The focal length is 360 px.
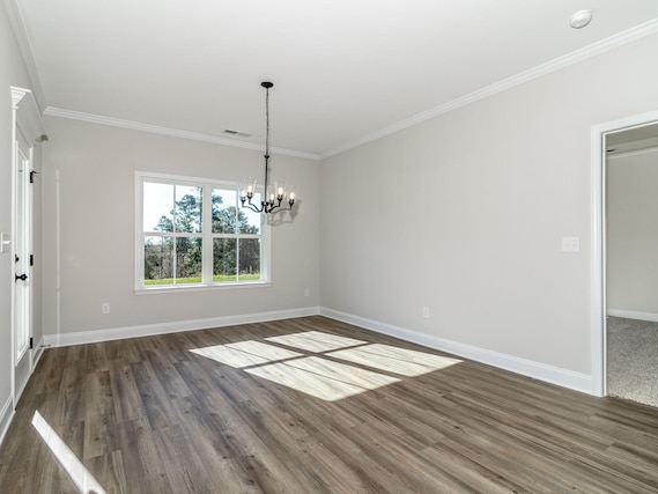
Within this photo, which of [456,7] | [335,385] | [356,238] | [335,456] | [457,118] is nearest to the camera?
[335,456]

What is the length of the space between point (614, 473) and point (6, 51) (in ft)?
14.7

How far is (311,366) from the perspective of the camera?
3615 mm

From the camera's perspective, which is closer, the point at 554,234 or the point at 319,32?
the point at 319,32

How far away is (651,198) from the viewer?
5.98 metres

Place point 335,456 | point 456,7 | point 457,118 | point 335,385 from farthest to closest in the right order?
1. point 457,118
2. point 335,385
3. point 456,7
4. point 335,456

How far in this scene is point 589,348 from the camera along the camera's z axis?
3041mm

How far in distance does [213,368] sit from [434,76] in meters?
3.57

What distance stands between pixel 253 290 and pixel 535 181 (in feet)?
13.3

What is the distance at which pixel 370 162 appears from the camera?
206 inches

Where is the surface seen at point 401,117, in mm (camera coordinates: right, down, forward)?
(906, -1628, 4519)

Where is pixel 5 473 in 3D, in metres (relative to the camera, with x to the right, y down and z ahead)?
(-1.71, 1.20, 1.80)

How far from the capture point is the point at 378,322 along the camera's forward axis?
16.7 feet

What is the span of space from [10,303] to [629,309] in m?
8.32

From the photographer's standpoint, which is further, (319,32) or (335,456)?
(319,32)

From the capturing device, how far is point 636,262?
617 cm

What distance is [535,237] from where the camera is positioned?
11.1ft

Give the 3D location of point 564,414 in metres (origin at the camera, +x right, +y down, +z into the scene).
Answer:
(1.69, 1.21, 2.64)

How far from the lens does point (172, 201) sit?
4954 mm

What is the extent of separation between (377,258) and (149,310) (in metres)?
3.23

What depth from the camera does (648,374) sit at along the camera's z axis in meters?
3.46

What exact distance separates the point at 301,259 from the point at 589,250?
4028 millimetres

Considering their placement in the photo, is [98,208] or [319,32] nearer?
[319,32]
